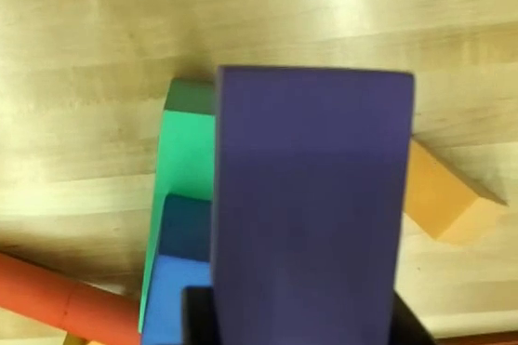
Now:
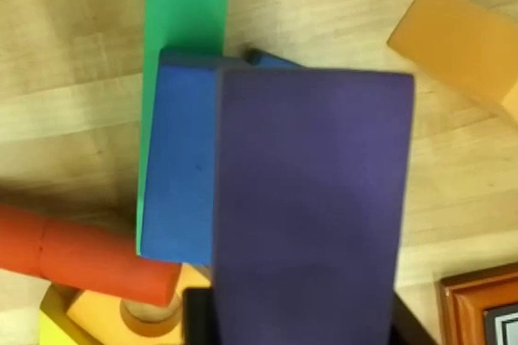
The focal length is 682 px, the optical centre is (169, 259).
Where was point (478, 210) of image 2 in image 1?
[422, 297]
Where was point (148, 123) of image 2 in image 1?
[152, 243]
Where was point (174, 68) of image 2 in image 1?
[166, 256]
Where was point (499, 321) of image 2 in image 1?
out of view
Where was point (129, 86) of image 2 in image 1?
[144, 182]
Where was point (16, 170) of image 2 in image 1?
[48, 237]
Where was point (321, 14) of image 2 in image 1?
hidden
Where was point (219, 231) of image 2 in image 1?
moved
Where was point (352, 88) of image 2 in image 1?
moved
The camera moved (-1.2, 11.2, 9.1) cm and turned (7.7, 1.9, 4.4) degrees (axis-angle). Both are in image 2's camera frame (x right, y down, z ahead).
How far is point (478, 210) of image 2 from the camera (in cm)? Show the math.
Match in image 1: (422, 297)
Lens distortion: small
Without the rotation = (422, 297) rotated by (-7.7, -1.9, -4.4) degrees = (406, 370)
Disparity in y = 370 - 210 = 160 px
Pixels from centre = 370 - 259 = 111 px
Depth = (focal length × move down - pixels from centre × move ahead) / disparity = (682 × 11.2 - 111 × 9.1) / 160 = (7638.4 - 1010.1) / 160 = 6628.3 / 160 = 41.4 cm
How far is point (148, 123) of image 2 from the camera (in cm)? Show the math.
Match in image 1: (152, 243)
Lens distortion: small
Without the rotation = (152, 243) rotated by (-7.7, -1.9, -4.4) degrees = (132, 337)
Disparity in y = 337 - 123 = 214 px
Pixels from centre = 337 - 259 = 78 px
Depth = (focal length × move down - pixels from centre × move ahead) / disparity = (682 × 11.2 - 78 × 9.1) / 214 = (7638.4 - 709.8) / 214 = 6928.6 / 214 = 32.4 cm
